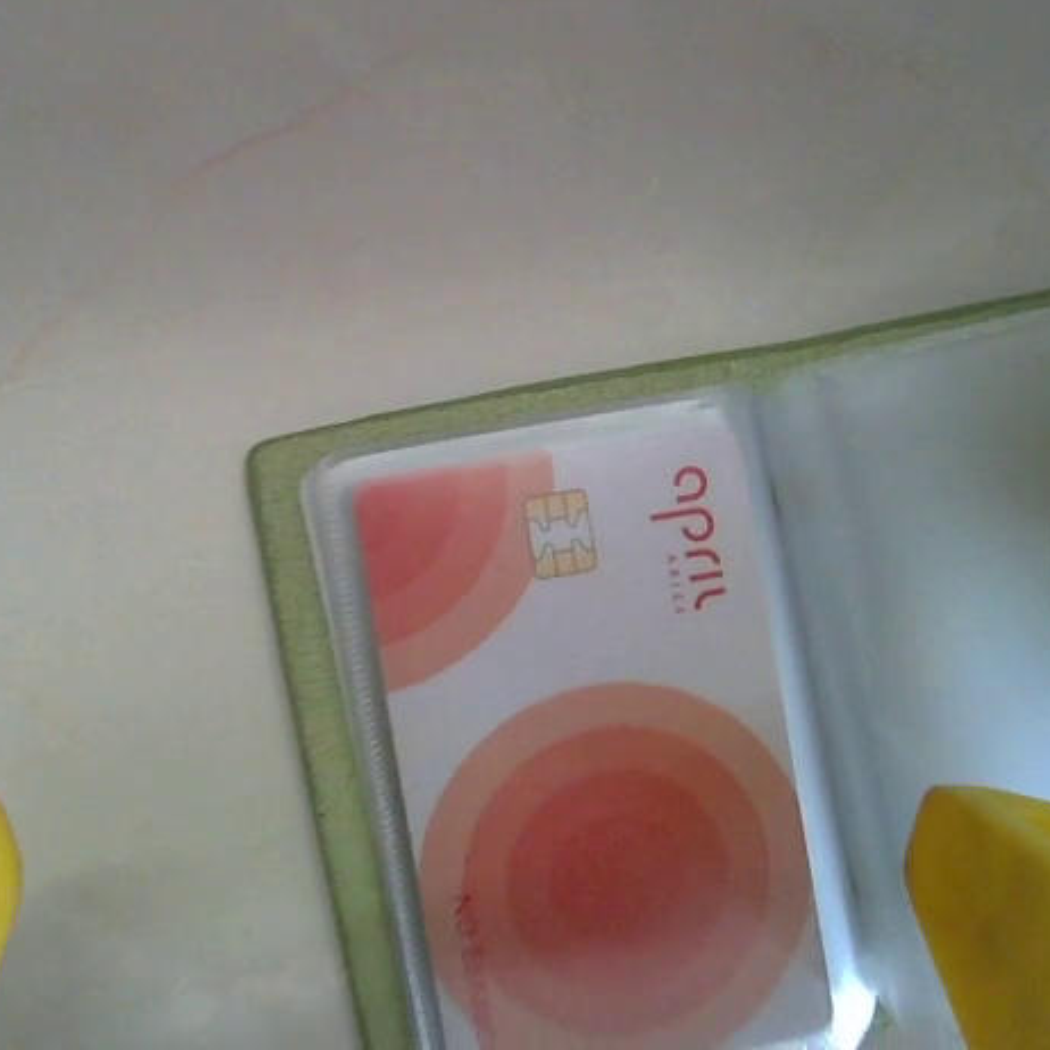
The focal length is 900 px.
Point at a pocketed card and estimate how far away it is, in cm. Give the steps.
Pixel: (567, 630)
Edge pixels: (375, 783), (785, 711)
Apparent size = sqrt((785 - 375)^2 + (783 - 711)^2) = 416 px
Actual size: about 5.8 cm
Distance from the camera = focal length * actual size / apparent size = 900 * 5.8 / 416 = 12.5 cm
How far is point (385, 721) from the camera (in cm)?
12.1
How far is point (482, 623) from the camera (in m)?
0.121
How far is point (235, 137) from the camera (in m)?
0.131
